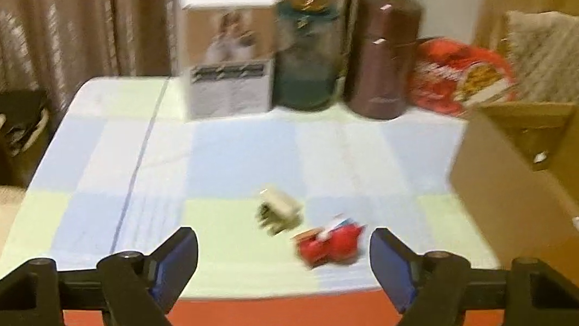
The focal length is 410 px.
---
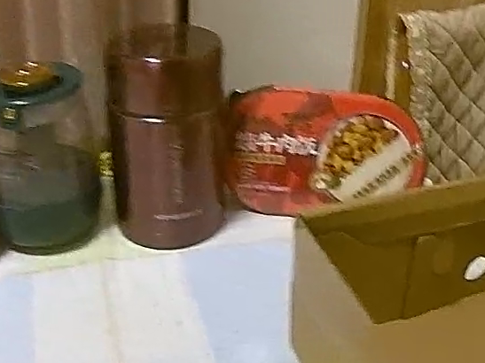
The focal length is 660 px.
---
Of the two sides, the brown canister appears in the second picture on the left.
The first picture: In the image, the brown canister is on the right.
